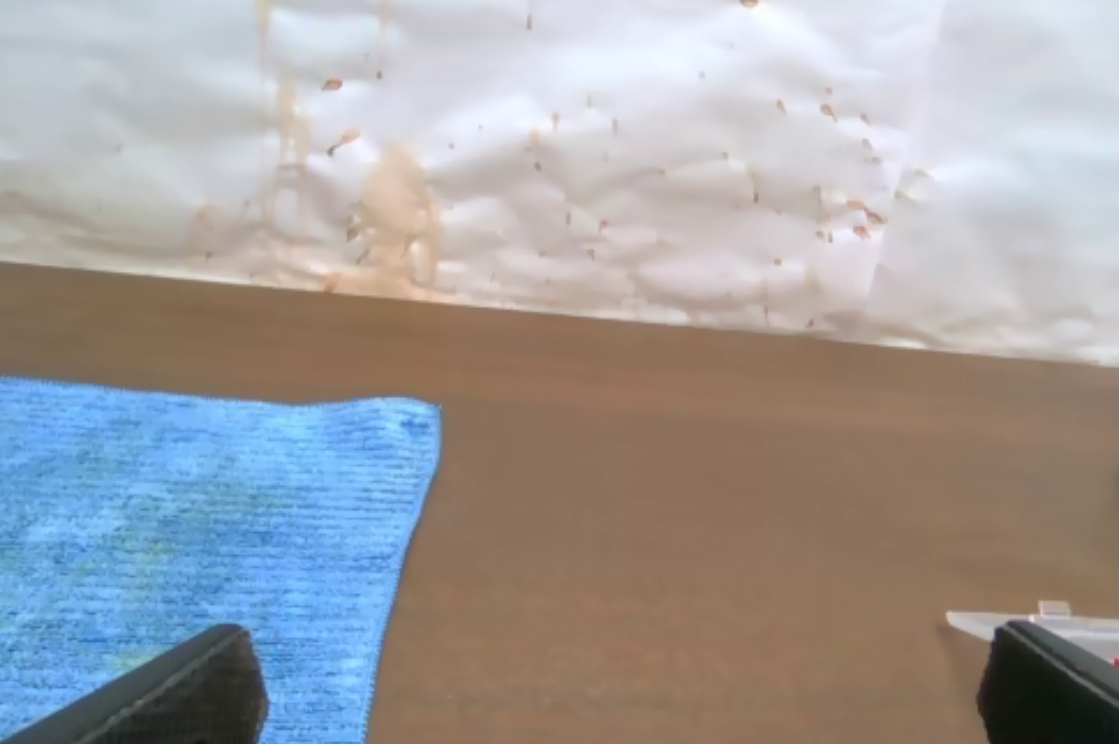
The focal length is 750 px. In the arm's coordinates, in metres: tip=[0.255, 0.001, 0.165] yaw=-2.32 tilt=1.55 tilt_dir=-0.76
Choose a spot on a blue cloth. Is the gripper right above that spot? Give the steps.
Blue cloth: at (114, 518)
Spot straight below the gripper: below the image
Offset right in the image ≈ -0.220 m
Offset up in the image ≈ 0.197 m
Image right, in the arm's axes = (cos(yaw), sin(yaw)) = (cos(-2.32), sin(-2.32)) = (-0.681, -0.732)
Image up, in the arm's axes = (-sin(yaw), cos(yaw)) = (0.732, -0.681)
Move = offset right × image right + offset up × image up = -0.220 × (-0.681, -0.732) + 0.197 × (0.732, -0.681) = (0.294, 0.027) m
Target = tip + move = (0.255, 0.001) + (0.294, 0.027) = (0.549, 0.028) m
Distance to move = √(0.294² + 0.027²) = 0.295 m
Lined up (within 0.02 m)? 0.295 ≥ 0.02, so no
